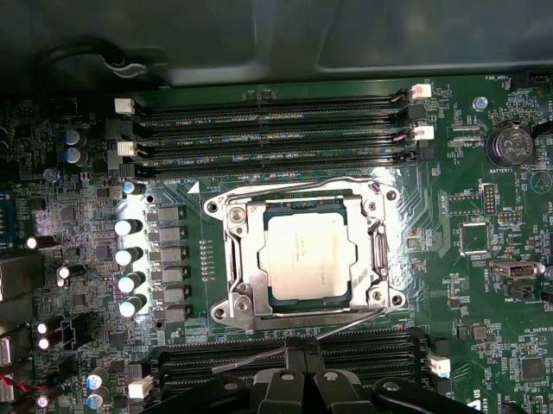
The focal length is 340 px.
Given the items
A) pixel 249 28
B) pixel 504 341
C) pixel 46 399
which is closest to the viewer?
pixel 249 28

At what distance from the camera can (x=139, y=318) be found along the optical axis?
178 mm

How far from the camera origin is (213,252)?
179 mm

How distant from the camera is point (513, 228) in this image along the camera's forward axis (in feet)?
0.608

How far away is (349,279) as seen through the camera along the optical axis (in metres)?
0.175

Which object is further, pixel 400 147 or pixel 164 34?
pixel 400 147

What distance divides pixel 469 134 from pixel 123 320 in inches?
8.22

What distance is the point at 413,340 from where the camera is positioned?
177mm

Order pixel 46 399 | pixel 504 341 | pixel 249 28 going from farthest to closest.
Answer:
pixel 504 341, pixel 46 399, pixel 249 28

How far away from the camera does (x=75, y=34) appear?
129 mm

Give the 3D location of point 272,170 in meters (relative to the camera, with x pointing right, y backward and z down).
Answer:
(-0.002, -0.178, -0.022)

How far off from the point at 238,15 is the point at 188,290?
0.424 ft

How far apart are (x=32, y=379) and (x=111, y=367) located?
0.040 m

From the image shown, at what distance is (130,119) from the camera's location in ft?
0.551

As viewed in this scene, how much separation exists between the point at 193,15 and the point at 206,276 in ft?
0.391

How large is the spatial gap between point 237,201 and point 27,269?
0.352 ft

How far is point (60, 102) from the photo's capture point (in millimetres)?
175

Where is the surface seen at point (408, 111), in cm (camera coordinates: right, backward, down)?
(6.4, -16.5, -4.9)

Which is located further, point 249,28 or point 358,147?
point 358,147

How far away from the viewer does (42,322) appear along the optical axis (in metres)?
0.167

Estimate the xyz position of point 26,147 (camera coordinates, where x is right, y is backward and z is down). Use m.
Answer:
(-0.129, -0.175, -0.033)

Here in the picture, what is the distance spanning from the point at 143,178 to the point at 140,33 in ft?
0.218

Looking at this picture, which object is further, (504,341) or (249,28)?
(504,341)
